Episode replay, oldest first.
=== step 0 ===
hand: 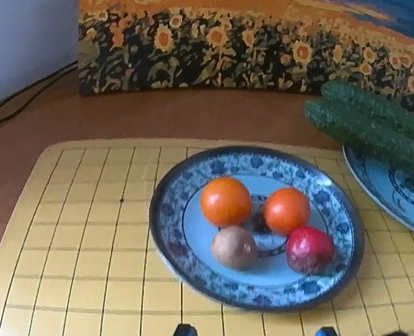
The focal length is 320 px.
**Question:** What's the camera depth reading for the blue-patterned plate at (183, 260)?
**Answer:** ~186 millimetres.

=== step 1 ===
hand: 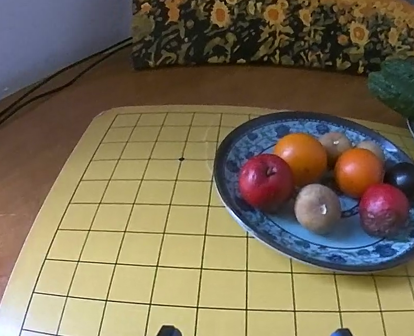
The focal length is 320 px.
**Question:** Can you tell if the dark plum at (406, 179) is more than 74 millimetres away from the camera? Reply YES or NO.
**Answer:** YES.

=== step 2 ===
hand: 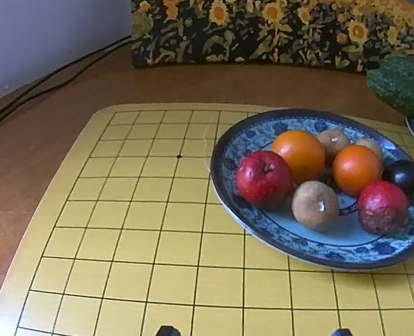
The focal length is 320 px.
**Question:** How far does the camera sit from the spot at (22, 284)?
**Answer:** ~152 millimetres.

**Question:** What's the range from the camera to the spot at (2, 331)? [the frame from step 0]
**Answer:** ~149 millimetres.

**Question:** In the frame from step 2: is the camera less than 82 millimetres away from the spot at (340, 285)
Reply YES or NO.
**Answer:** NO.

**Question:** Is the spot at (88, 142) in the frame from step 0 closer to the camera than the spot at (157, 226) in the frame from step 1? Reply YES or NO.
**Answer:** NO.

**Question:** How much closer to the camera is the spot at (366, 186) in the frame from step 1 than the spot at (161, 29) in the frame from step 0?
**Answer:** 185 millimetres.

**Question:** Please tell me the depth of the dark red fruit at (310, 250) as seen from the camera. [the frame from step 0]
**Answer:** ~172 millimetres.

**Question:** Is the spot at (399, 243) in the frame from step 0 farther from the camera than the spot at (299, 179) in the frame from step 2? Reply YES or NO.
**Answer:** YES.

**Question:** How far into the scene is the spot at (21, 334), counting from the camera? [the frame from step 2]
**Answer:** ~129 millimetres.

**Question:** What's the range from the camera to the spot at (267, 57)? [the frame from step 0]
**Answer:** ~387 millimetres.

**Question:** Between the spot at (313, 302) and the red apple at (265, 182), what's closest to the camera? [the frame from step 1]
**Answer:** The spot at (313, 302).

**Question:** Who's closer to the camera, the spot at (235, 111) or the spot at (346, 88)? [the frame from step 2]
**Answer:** The spot at (235, 111).

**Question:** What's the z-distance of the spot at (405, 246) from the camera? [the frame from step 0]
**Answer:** ~217 millimetres.

